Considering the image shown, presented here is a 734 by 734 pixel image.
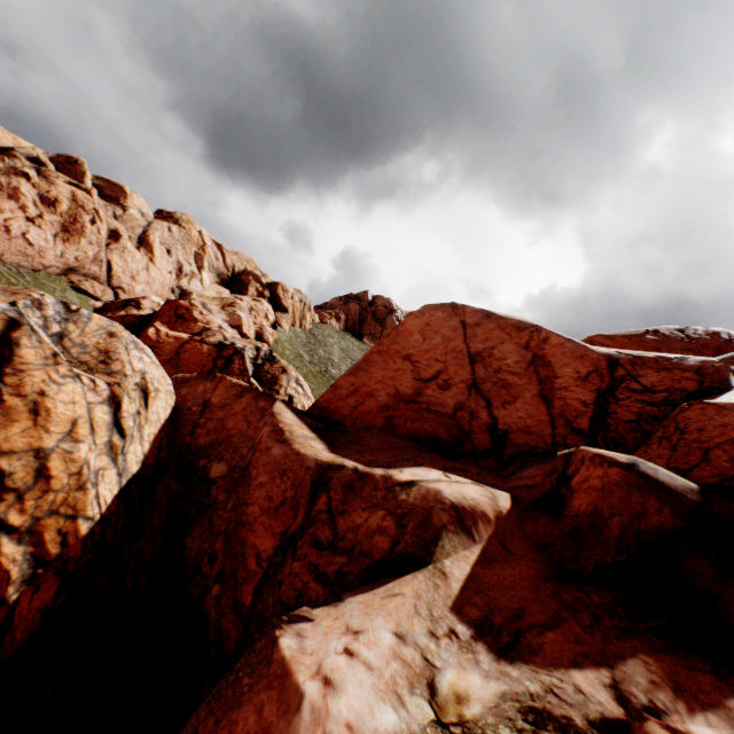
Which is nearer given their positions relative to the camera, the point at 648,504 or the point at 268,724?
the point at 268,724

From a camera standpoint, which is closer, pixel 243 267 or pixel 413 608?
pixel 413 608

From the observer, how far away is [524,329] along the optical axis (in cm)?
2197

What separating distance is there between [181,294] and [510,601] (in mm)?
37384

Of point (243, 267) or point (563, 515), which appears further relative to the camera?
point (243, 267)

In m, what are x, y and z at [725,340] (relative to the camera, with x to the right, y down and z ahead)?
(24.15, -1.82, 24.73)

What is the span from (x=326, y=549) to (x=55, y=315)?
12.0 meters

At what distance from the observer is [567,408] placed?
1820 cm

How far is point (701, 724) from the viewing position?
550 cm

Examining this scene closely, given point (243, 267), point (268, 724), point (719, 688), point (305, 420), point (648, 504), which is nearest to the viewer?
point (268, 724)

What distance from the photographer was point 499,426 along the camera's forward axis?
1953 centimetres

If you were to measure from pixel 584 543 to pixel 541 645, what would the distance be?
3.94 m

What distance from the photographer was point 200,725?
6.02 m

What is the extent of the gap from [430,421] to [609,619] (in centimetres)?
1297

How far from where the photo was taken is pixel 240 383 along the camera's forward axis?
17.8 metres

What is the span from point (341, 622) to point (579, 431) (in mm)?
15191

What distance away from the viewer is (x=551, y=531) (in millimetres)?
10531

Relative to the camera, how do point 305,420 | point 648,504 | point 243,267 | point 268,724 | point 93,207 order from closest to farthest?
point 268,724 < point 648,504 < point 305,420 < point 93,207 < point 243,267

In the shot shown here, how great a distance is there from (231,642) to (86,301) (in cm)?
2130

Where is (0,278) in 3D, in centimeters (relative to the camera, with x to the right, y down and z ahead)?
(-1819, -441, 1822)

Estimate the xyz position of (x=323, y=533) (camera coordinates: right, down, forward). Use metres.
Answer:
(-1.23, 4.78, 10.52)

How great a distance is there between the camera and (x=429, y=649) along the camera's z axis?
21.1 feet

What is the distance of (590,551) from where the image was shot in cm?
960
